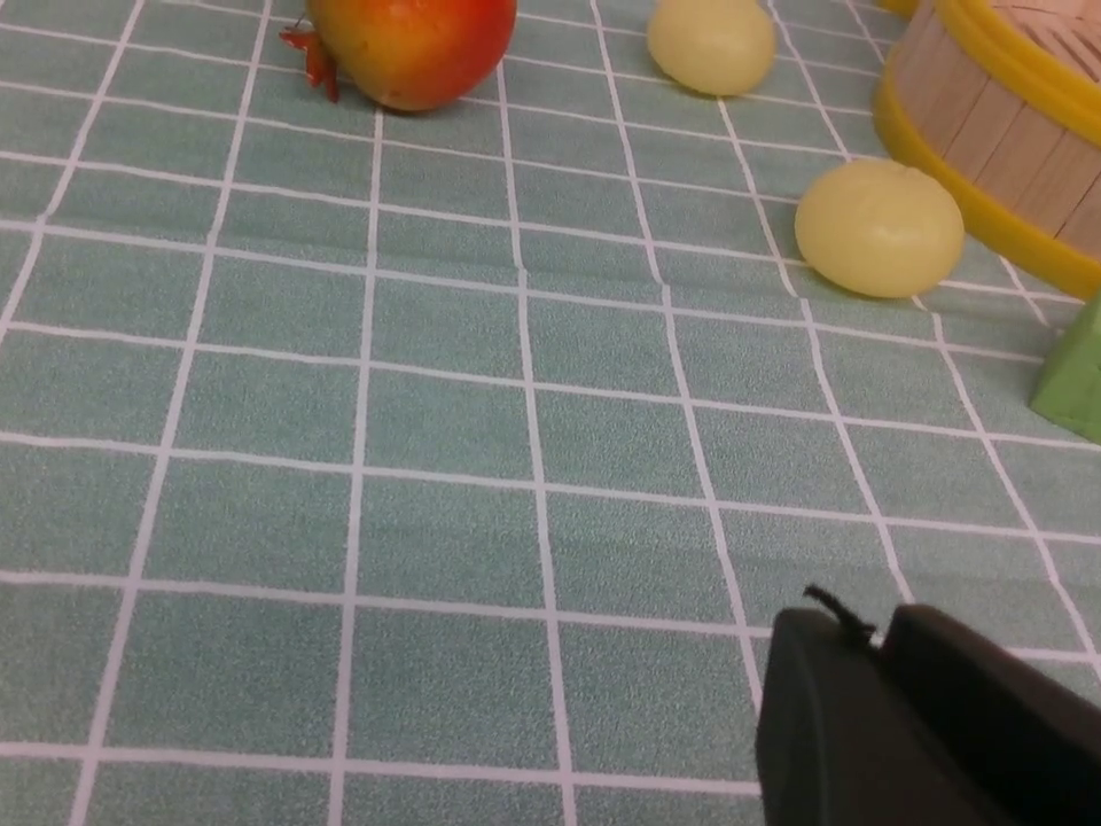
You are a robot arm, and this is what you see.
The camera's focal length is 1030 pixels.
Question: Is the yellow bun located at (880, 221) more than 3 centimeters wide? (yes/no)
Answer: Yes

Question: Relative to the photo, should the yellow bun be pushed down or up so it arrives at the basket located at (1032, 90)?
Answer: Up

